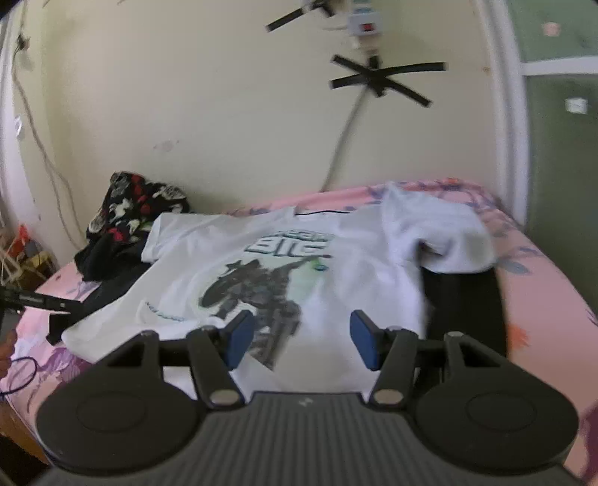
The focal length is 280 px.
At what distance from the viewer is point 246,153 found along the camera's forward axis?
1.965ft

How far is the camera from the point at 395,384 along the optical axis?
6.1cm

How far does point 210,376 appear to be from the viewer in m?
0.064

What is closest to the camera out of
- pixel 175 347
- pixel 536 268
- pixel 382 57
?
pixel 175 347

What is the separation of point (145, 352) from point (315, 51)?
602mm

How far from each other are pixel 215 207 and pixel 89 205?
21.00 inches

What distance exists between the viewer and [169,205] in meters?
0.630

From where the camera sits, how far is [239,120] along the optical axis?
1.855 feet

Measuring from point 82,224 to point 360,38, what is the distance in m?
1.062

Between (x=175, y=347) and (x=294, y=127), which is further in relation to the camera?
(x=294, y=127)

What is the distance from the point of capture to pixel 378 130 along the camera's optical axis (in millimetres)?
529

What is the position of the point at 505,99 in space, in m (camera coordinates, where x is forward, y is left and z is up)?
(0.362, -0.365, 0.280)

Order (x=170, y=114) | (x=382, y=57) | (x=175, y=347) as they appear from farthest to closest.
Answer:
(x=170, y=114), (x=382, y=57), (x=175, y=347)

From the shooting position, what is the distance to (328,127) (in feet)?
1.785

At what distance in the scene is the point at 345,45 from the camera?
45.2 centimetres

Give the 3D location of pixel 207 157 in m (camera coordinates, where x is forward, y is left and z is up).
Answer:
(0.616, 0.240, 0.228)

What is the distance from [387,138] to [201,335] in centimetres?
55.6

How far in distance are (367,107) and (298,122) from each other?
0.148m

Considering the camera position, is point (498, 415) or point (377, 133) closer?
point (498, 415)

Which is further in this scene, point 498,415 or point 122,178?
point 122,178

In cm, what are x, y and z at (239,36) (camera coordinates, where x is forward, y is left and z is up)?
(47.3, 15.0, 47.7)

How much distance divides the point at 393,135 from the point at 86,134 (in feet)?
2.971

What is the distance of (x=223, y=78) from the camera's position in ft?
1.721
